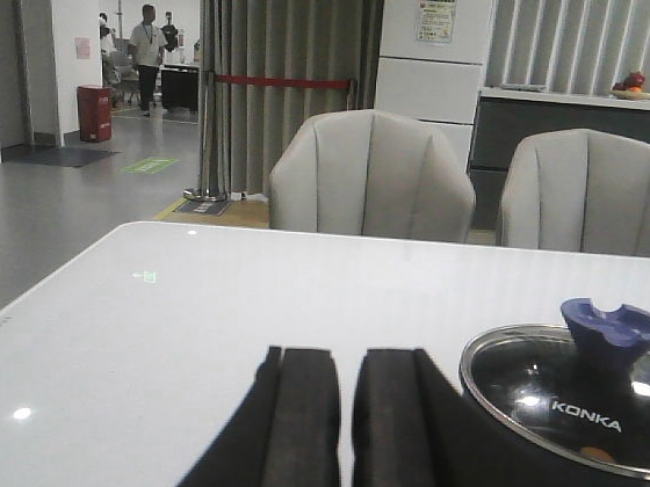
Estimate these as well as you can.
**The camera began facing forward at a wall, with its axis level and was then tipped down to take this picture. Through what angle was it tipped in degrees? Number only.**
18

